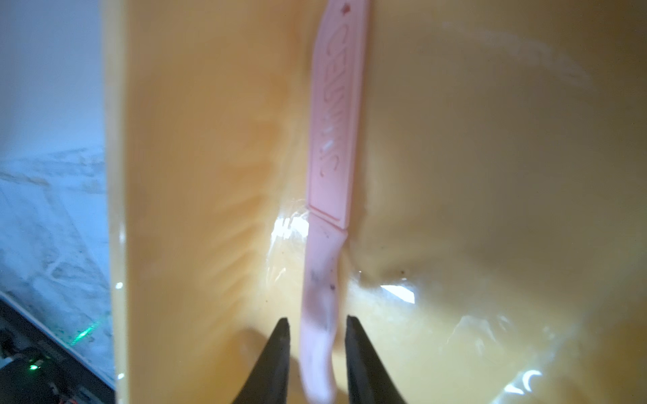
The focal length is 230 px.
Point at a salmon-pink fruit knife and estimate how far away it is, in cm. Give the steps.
Pixel: (327, 225)
Opposite edges: (306, 199), (350, 202)
Size in pixels = sqrt((350 - 306)^2 + (202 - 199)^2) = 44 px
Real size ≈ 2.0 cm
Depth = focal length * real size / size in pixels = 230 * 2.0 / 44 = 10.5 cm
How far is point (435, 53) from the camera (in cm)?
7.6
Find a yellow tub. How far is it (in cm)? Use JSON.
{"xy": [499, 212], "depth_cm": 8.2}
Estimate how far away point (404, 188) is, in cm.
9.0
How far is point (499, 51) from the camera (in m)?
0.070
